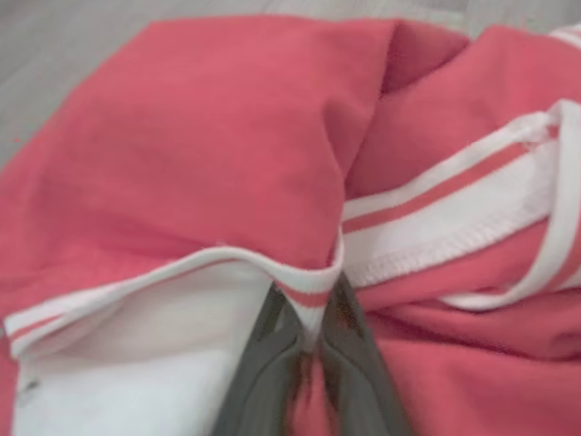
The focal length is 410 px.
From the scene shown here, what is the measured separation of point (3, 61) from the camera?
3.375 feet

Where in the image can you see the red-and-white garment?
[210,137]

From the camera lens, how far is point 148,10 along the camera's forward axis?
1.11 metres

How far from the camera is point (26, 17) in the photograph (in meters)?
1.16

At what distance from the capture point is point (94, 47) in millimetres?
1023

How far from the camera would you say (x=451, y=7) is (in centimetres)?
100.2
